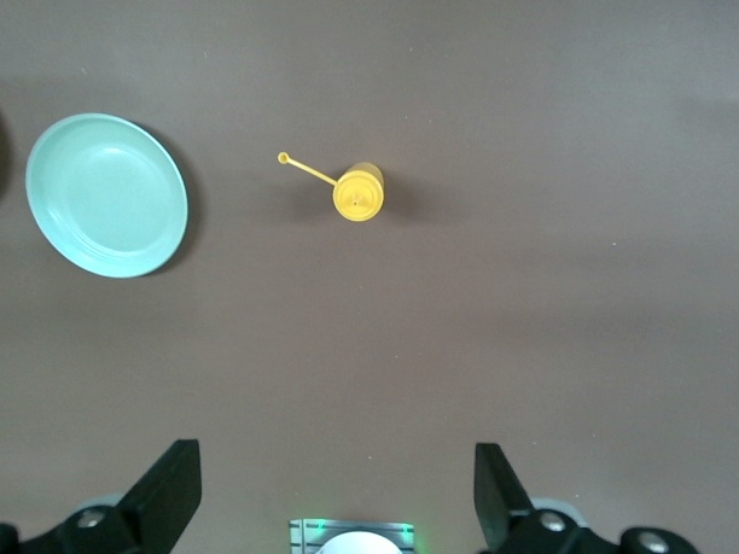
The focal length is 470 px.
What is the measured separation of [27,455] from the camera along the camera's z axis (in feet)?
2.331

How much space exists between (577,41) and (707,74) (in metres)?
0.156

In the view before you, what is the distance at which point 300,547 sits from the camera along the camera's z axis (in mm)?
741

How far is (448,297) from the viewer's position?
61.9cm

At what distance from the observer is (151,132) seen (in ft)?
1.891

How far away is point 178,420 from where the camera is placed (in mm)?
685

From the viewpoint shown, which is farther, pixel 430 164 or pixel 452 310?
pixel 452 310

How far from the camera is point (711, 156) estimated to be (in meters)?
0.561

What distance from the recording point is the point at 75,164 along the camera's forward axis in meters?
0.583

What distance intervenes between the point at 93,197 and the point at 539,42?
22.62 inches

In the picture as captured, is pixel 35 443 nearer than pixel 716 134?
No

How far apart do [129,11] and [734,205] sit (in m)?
0.765

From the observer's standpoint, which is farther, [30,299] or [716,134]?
[30,299]

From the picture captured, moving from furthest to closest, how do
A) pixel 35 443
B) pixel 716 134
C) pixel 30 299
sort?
pixel 35 443, pixel 30 299, pixel 716 134

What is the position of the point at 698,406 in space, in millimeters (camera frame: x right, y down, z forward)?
(467, 183, 651)

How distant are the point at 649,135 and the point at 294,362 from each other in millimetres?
537

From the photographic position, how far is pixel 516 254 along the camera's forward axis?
0.600 meters

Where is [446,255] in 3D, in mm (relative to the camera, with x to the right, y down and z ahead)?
(99, -28, 604)

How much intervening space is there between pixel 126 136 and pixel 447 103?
1.287 ft

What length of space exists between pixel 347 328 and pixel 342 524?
0.331m

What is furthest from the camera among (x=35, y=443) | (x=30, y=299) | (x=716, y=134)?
(x=35, y=443)

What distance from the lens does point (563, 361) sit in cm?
63.8

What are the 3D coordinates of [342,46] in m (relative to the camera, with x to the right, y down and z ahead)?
(-0.031, -0.267, 0.543)
